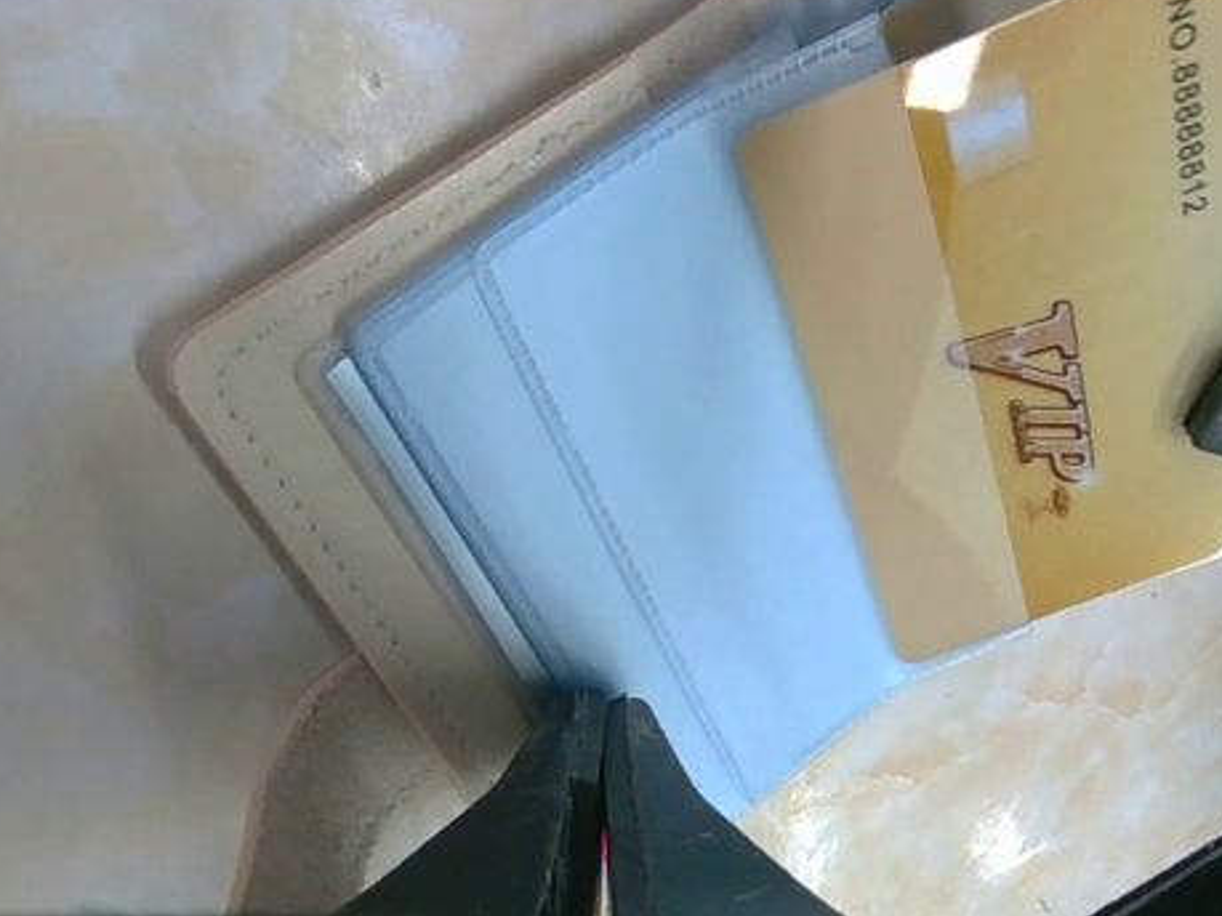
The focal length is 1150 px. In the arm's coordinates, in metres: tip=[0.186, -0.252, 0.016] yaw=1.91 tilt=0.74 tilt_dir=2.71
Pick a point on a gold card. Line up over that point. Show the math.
Gold card: pixel (1002, 193)
Where the gripper would land: (571, 709)
Gap right in the image ~ 0.043 m
Gap up in the image ~ 0.065 m
Image right, in the arm's axes = (cos(yaw), sin(yaw)) = (cos(1.91), sin(1.91)) = (-0.333, 0.943)
Image up, in the arm's axes = (-sin(yaw), cos(yaw)) = (-0.943, -0.333)
Move = gap right * image right + gap up * image up = 0.043 * (-0.333, 0.943) + 0.065 * (-0.943, -0.333) = (-0.076, 0.019) m
Goal = tip + move = (0.186, -0.252) + (-0.076, 0.019) = (0.110, -0.233) m
Distance to move = sqrt((-0.076)**2 + 0.019**2) = 0.078 m
Lined up before the move (within 0.02 m)? 0.078 >= 0.02, so no
